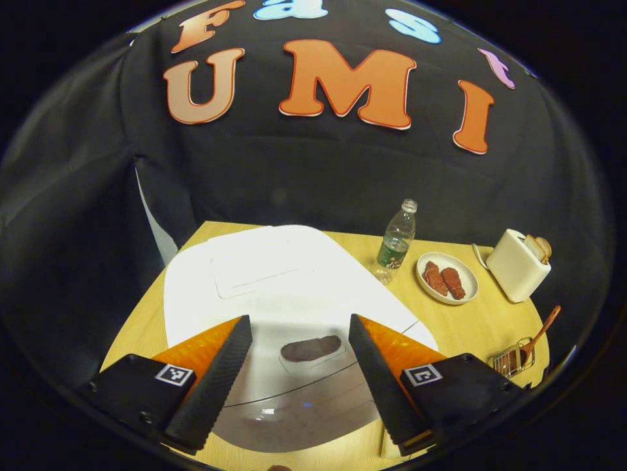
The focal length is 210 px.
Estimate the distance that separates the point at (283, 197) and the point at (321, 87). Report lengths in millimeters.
About 359 millimeters.
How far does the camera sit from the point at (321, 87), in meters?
It's roughly 0.39 meters from the lens.
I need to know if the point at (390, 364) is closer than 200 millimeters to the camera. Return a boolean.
True
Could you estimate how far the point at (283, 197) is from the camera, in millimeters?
I'd say 576 millimeters.
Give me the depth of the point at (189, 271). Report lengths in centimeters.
Looks like 20 centimeters.
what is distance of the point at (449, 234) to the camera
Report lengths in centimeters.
Around 62 centimeters.
